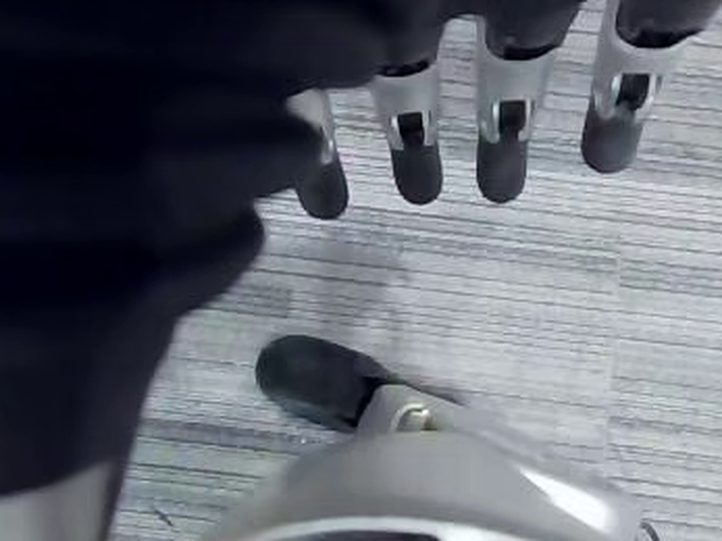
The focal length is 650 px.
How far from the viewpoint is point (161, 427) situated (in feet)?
1.896

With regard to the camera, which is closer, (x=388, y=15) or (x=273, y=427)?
(x=388, y=15)

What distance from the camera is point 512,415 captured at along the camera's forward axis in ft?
1.836

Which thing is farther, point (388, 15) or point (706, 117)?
point (706, 117)

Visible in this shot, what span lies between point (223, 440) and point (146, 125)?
1.806 ft

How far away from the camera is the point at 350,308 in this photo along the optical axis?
0.573 meters

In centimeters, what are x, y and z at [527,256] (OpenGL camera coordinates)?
(14.5, 1.2, -56.6)

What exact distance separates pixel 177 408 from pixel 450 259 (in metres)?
0.270

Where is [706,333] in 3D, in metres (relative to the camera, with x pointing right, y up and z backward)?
(0.295, -0.054, -0.551)

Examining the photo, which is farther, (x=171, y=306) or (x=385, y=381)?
(x=385, y=381)

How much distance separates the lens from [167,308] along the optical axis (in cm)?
6.3

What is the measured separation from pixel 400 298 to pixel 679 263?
24.2 centimetres

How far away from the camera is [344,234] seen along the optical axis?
577 mm

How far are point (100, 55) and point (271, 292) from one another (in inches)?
20.88

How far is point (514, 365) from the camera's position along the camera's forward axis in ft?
1.839

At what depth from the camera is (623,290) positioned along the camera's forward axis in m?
0.558

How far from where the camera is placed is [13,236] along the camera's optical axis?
0.172 ft

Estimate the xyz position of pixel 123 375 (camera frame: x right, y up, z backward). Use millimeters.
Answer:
(-22, -10, -61)

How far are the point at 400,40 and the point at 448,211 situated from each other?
0.505 metres

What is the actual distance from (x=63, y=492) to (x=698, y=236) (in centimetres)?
58.9

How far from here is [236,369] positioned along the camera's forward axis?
0.576 m
